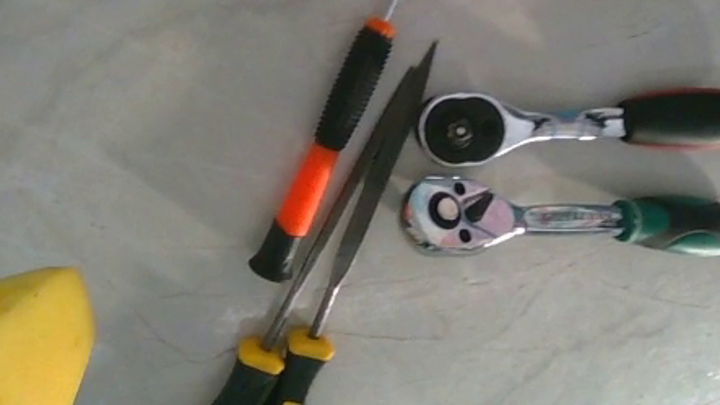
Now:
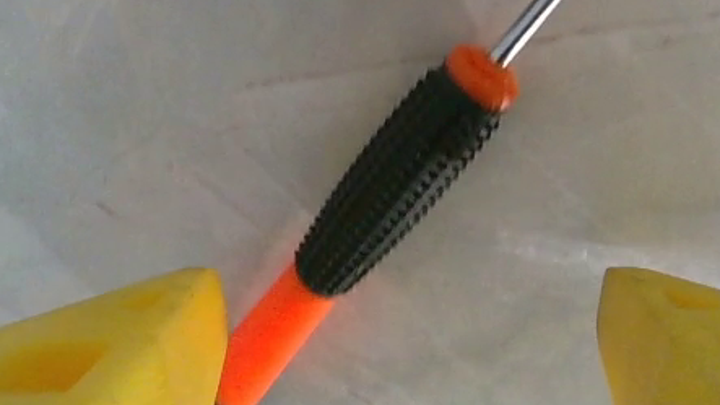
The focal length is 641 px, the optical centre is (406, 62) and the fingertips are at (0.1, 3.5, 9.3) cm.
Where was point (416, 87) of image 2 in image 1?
out of view
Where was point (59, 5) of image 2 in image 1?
out of view
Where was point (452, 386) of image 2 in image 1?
[30, 147]
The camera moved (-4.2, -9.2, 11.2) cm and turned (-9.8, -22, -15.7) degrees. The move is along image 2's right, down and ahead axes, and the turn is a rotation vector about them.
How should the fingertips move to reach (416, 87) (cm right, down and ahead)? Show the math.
Same point in image 1: out of view, so can't triangulate
Depth by eye ≈ 9.1 cm
Right of the camera = (x - centre x) * depth / focal length = (416 - 406) * 9.1 / 641 = 0.1 cm
Down from the camera = (y - centre y) * depth / focal length = (87 - 62) * 9.1 / 641 = 0.4 cm
From the fingertips = (right, down, depth) - fingertips = (0.1, 0.4, 9.1) - (0.1, 3.5, 9.3) = (0.0, -3.1, -0.2) cm
If I closed now, would that point be between the fingertips? no
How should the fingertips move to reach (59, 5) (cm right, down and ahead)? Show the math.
Same point in image 1: out of view, so can't triangulate
Depth by eye ≈ 10.4 cm
Right of the camera = (x - centre x) * depth / focal length = (59 - 406) * 10.4 / 641 = -5.6 cm
Down from the camera = (y - centre y) * depth / focal length = (5 - 62) * 10.4 / 641 = -0.9 cm
From the fingertips = (right, down, depth) - fingertips = (-5.6, -0.9, 10.4) - (0.1, 3.5, 9.3) = (-5.7, -4.4, 1.1) cm
If I closed now, would that point be between the fingertips? no
